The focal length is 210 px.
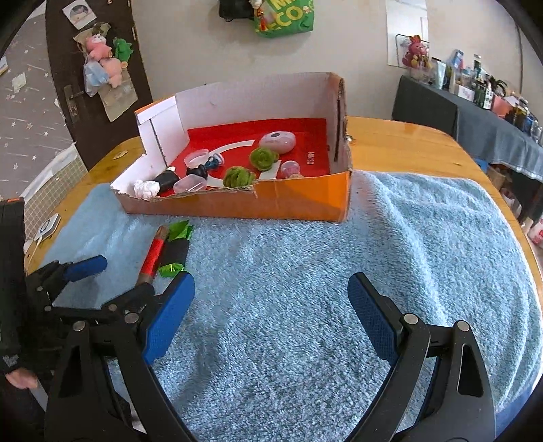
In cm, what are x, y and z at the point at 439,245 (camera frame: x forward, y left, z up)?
(14.5, -15.7, -2.6)

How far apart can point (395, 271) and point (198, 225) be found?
186 mm

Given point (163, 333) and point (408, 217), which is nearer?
point (163, 333)

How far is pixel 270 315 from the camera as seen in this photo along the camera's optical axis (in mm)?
133

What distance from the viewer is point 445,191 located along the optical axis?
0.19 m

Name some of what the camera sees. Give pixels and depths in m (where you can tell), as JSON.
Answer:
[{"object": "clear plastic case", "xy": [190, 184]}, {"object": "dark blue-tipped trinket", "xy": [209, 165], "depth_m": 0.262}, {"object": "pink oval case", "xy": [277, 141], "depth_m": 0.268}, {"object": "small pink ball", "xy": [291, 168], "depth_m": 0.217}]

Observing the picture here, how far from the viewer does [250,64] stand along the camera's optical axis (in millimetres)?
1074

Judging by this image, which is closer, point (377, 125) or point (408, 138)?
point (408, 138)

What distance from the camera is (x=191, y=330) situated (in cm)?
12.9

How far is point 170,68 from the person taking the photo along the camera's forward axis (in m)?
1.14

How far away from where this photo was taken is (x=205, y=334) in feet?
0.41

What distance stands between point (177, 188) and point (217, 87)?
0.20 metres

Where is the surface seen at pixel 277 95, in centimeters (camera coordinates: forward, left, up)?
(29.2, -1.2, 19.2)

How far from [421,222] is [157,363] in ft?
0.85

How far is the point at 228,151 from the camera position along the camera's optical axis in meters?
0.32

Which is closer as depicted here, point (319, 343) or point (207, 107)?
point (319, 343)

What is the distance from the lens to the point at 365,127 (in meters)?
0.35

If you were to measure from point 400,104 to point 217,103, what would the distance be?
117.4 cm
